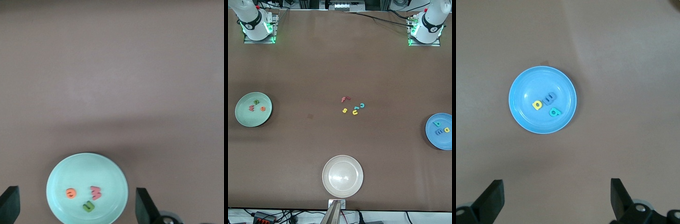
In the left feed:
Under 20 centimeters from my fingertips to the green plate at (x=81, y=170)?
no
